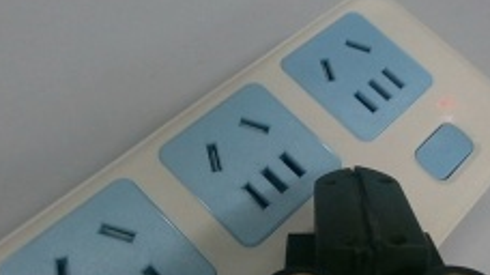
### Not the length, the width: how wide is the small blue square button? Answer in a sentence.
It measures about 11 mm.

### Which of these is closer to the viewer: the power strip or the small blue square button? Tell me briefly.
the power strip

